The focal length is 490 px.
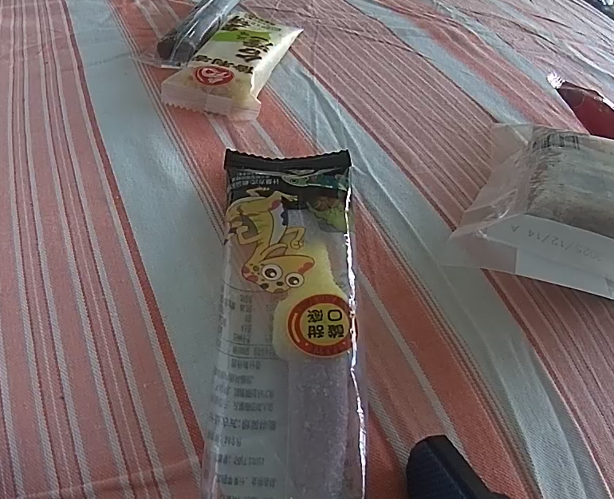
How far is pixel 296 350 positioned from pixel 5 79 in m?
0.198

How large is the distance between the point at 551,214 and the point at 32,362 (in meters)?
0.149

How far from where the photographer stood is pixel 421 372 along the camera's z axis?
130 mm

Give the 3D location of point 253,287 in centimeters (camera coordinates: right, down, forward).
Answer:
(-1.4, 1.0, 13.1)

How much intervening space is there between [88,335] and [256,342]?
0.147 ft

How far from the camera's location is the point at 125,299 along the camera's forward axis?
12.9 cm

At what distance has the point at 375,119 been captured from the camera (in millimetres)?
212

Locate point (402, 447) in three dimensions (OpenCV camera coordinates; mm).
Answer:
(26, 48, 115)

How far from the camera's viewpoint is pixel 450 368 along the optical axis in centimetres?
13.3

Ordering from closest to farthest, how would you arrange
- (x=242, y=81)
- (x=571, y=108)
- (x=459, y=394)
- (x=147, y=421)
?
(x=147, y=421) → (x=459, y=394) → (x=242, y=81) → (x=571, y=108)

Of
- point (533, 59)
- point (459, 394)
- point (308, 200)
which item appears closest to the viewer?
point (459, 394)

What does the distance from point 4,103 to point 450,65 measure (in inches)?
9.50

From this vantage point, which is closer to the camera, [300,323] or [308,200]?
[300,323]

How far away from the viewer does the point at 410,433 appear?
118 millimetres

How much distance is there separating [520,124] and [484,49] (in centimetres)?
10.4

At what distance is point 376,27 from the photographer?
11.38 inches

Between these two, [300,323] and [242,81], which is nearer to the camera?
[300,323]

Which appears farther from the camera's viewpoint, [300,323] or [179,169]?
[179,169]

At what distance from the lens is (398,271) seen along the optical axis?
153mm

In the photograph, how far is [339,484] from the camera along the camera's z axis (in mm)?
100

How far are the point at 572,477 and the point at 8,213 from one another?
0.196 m

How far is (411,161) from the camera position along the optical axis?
195 mm

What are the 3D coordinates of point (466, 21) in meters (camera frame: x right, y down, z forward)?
(0.131, -0.175, 0.340)
